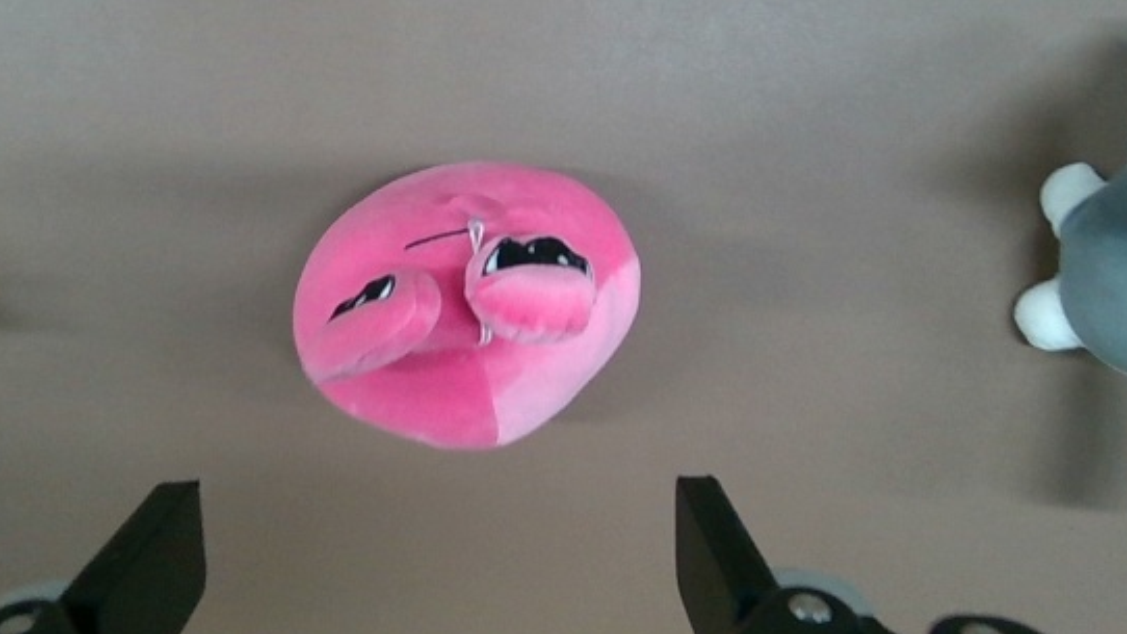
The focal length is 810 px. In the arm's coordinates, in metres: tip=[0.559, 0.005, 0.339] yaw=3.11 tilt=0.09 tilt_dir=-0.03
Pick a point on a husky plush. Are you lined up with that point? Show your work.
Husky plush: at (1111, 302)
Where the gripper would land: (500, 304)
Error right in the image ≈ 0.312 m
Error up in the image ≈ -0.026 m
Image right, in the arm's axes = (cos(yaw), sin(yaw)) = (cos(3.11), sin(3.11)) = (-1.000, 0.032)
Image up, in the arm's axes = (-sin(yaw), cos(yaw)) = (-0.032, -1.000)
Move = error right · image right + error up · image up = 0.312 · (-1.000, 0.032) + (-0.026) · (-0.032, -1.000) = (-0.311, 0.036) m
Target = tip + move = (0.559, 0.005) + (-0.311, 0.036) = (0.248, 0.041) m
Length of the move = √((-0.311)² + 0.036²) = 0.313 m
Lined up (within 0.02 m)? 0.313 ≥ 0.02, so no
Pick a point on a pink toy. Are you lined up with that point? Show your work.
Pink toy: at (470, 308)
Where the gripper would land: (500, 304)
Error right in the image ≈ -0.016 m
Error up in the image ≈ -0.011 m
Image right, in the arm's axes = (cos(yaw), sin(yaw)) = (cos(3.11), sin(3.11)) = (-1.000, 0.032)
Image up, in the arm's axes = (-sin(yaw), cos(yaw)) = (-0.032, -1.000)
Move = error right · image right + error up · image up = -0.016 · (-1.000, 0.032) + (-0.011) · (-0.032, -1.000) = (0.016, 0.010) m
Target = tip + move = (0.559, 0.005) + (0.016, 0.010) = (0.575, 0.015) m
Length of the move = √(0.016² + 0.010²) = 0.019 m
Lined up (within 0.02 m)? 0.019 < 0.02, so yes
